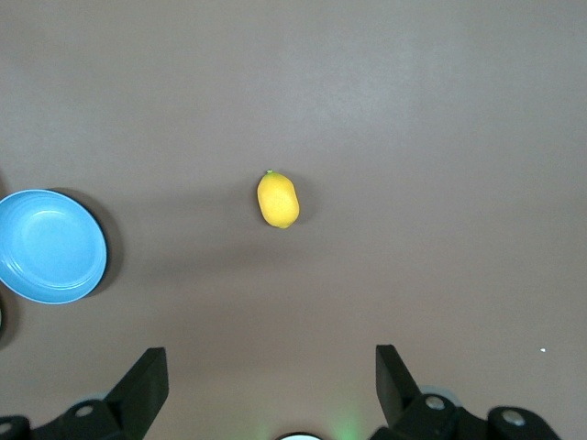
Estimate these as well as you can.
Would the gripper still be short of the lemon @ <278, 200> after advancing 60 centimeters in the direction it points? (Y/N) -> N.
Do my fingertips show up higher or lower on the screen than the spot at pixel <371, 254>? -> Lower.
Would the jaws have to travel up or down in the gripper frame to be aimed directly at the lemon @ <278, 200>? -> Up.
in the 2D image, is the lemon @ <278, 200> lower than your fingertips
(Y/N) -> N.
